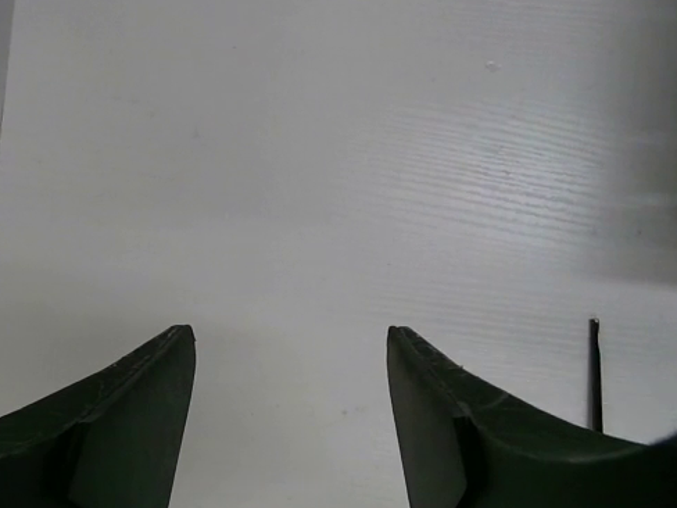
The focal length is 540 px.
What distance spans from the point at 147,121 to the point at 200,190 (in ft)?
0.147

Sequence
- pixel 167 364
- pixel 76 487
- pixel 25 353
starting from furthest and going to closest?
pixel 25 353 > pixel 167 364 > pixel 76 487

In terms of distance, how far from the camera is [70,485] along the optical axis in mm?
70

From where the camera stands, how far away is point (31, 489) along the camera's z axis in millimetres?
61

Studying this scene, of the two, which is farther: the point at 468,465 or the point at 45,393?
the point at 45,393

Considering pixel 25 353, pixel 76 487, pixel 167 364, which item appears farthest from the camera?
pixel 25 353

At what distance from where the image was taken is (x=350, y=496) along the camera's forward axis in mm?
285

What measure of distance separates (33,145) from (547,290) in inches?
10.96

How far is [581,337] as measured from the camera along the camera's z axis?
0.949ft

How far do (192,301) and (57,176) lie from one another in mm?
96

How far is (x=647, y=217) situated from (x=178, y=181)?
0.244 metres

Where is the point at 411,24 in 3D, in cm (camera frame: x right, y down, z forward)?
(3.7, -11.6, 28.3)

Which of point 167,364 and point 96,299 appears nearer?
point 167,364

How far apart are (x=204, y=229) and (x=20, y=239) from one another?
9.8 cm

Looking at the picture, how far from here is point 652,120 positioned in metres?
0.289

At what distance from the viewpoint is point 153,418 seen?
108 mm

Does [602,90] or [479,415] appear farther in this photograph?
[602,90]

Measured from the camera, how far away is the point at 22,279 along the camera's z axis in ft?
0.906

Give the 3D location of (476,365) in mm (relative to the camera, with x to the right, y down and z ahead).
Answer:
(72, 59, 287)

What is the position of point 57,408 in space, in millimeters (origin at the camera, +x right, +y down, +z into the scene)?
(-46, 25, 85)

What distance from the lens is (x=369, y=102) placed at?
282 mm

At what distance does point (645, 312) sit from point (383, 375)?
141mm

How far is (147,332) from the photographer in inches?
11.00
